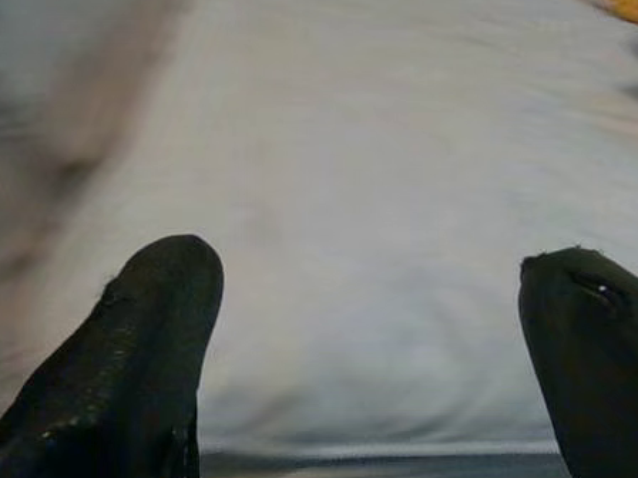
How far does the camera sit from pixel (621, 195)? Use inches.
About 19.1 inches
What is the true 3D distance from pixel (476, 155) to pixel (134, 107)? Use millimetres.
About 376 millimetres
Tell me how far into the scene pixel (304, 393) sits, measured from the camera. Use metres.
About 0.359 metres
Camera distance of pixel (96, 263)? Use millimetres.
About 433 millimetres
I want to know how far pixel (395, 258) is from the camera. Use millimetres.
About 428 millimetres
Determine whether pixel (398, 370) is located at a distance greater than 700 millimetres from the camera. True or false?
False
